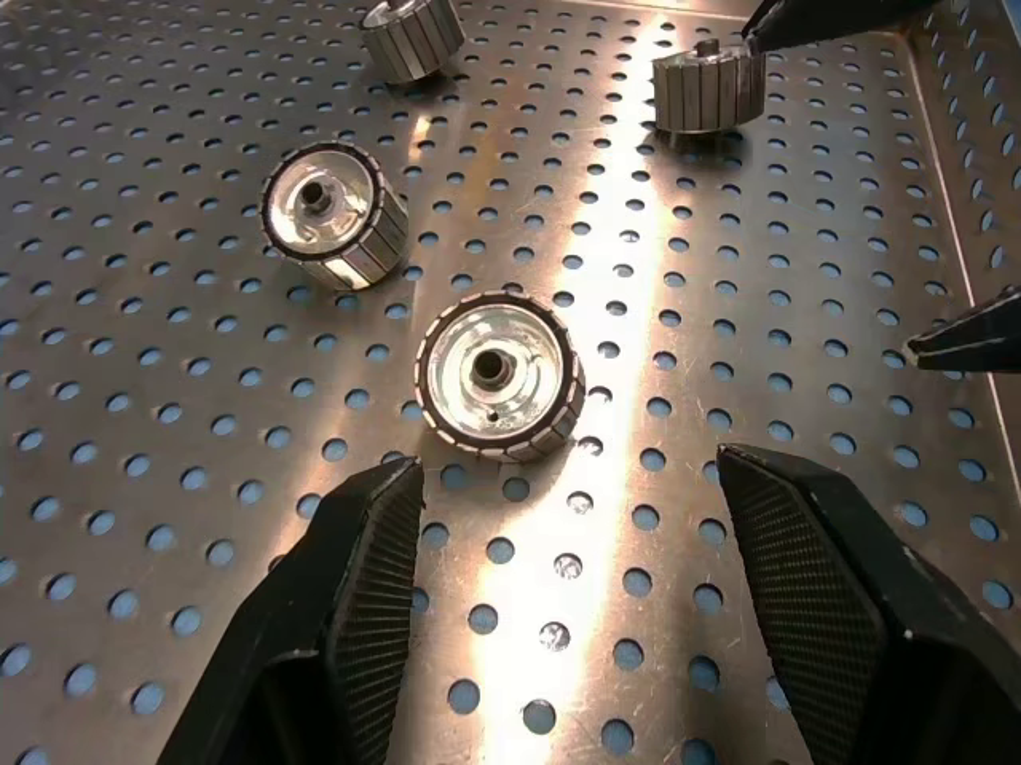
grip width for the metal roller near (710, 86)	3.4 centimetres
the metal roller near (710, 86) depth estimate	19.2 centimetres
